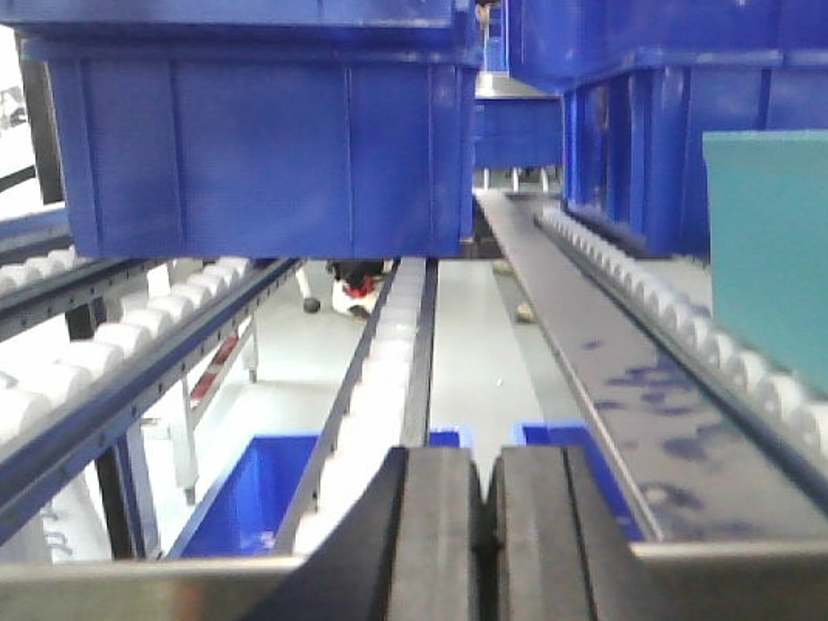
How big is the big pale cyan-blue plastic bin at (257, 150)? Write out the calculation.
Physical size ≈ 31.9 cm
Edges: (61, 148), (471, 153)
Size in pixels = √((471 - 61)² + (153 - 148)²) = 410 px
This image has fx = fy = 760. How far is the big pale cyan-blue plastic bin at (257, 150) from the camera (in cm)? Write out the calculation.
Depth = focal length × physical size / size in pixels = 760 × 31.9 / 410 = 59.1 cm
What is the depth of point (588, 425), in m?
0.300
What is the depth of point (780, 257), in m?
0.364
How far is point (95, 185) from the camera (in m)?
0.610
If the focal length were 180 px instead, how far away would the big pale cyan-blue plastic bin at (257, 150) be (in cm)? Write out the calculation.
Depth = focal length × physical size / size in pixels = 180 × 31.9 / 410 = 14.0 cm
